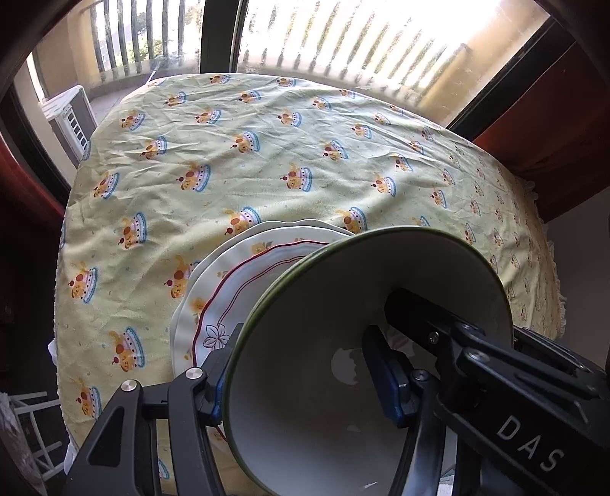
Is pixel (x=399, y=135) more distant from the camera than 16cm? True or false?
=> True
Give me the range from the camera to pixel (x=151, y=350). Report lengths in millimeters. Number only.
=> 160
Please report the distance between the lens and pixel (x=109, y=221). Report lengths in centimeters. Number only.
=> 17.6
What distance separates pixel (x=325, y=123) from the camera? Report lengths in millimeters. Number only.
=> 299
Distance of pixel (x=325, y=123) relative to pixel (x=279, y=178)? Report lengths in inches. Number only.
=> 5.4
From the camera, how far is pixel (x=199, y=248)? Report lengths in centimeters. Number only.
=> 19.7
